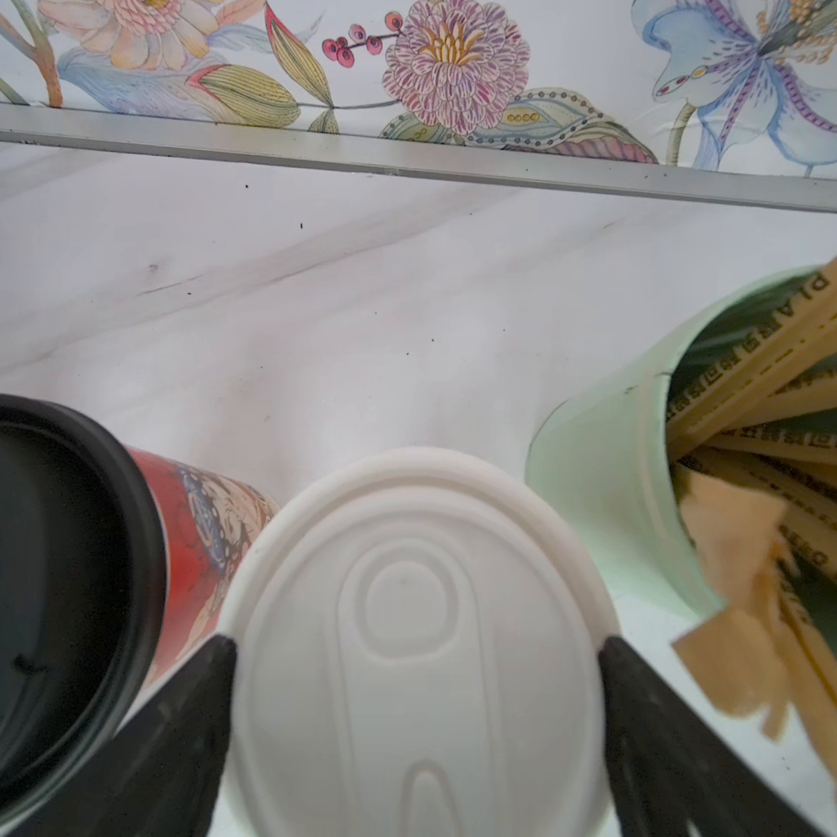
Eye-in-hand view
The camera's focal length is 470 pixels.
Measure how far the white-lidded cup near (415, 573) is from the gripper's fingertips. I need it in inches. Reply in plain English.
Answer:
Straight-line range from the fingertips to the white-lidded cup near (415, 573): 0.7 in.
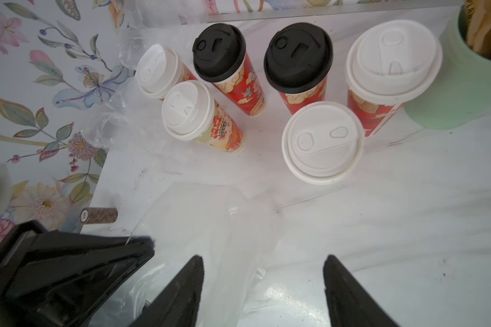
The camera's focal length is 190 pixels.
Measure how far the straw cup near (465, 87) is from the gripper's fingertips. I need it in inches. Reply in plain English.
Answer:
Straight-line range from the fingertips to the straw cup near (465, 87): 12.0 in.
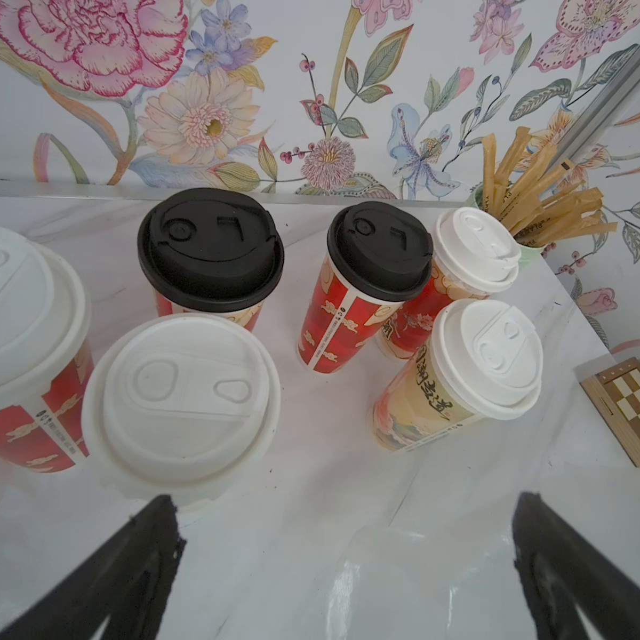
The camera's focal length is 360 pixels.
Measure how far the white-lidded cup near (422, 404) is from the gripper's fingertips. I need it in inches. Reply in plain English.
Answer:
Straight-line range from the fingertips to the white-lidded cup near (422, 404): 7.8 in.
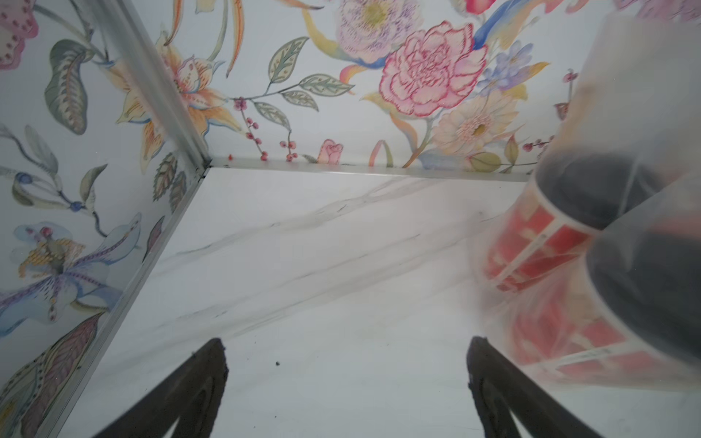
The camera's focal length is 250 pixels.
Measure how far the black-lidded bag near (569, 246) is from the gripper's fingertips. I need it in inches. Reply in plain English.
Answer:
Straight-line range from the fingertips to the black-lidded bag near (569, 246): 9.4 in.
